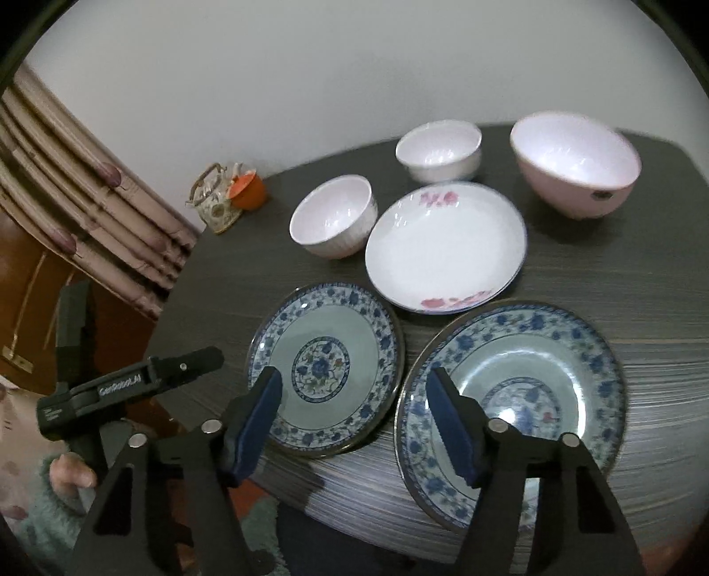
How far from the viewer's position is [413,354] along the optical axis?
0.792 ft

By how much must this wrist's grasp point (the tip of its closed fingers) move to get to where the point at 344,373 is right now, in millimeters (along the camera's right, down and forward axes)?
(-8, 32, 129)

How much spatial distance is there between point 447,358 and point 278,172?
575mm

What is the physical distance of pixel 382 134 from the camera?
43.5 centimetres

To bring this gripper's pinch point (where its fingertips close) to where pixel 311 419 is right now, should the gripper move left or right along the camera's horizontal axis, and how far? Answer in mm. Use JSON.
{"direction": "left", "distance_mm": 40}

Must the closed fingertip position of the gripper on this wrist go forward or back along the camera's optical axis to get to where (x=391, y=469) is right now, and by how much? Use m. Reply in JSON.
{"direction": "forward", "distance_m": 0.070}

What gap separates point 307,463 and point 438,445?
0.13m

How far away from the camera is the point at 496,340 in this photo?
0.20m

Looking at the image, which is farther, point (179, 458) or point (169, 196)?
point (169, 196)

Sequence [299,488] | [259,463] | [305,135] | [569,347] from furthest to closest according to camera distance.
[305,135] > [259,463] > [299,488] > [569,347]

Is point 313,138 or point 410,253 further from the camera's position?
point 313,138

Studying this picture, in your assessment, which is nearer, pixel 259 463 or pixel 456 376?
pixel 456 376

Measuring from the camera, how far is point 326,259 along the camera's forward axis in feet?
1.17

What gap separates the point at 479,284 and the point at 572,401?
135mm

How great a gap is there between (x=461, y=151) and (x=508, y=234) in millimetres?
148

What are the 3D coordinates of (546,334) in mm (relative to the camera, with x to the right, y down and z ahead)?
(157, 26, 180)

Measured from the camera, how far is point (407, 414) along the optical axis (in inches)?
7.88

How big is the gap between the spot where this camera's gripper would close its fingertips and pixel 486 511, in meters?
0.09

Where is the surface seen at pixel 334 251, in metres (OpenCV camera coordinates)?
(-0.019, -0.055, 0.302)

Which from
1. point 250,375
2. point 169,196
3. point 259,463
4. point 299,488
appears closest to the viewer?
point 299,488

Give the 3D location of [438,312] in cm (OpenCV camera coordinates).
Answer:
(7.2, 0.8, 22.0)

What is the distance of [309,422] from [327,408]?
0.02 m

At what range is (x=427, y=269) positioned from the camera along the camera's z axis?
0.884 feet

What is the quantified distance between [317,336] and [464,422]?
0.23 metres

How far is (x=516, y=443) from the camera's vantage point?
0.206 ft

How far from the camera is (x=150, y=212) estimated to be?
2.548 ft

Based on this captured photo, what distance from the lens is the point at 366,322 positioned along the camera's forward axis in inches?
10.60
